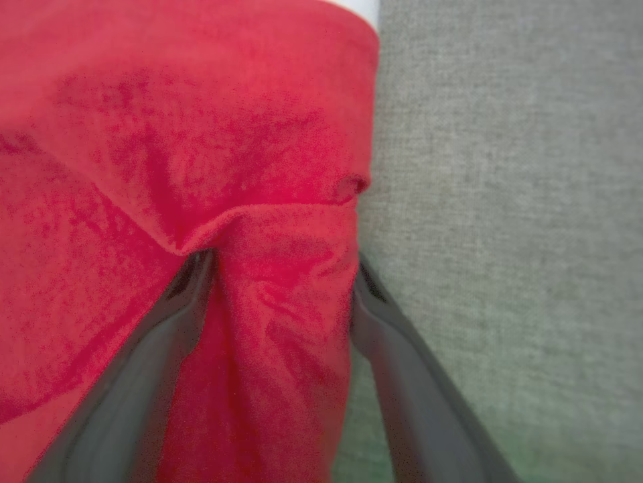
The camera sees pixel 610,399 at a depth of 82 mm.
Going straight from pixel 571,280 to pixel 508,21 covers 80 mm.
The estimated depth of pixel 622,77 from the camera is 98 mm.
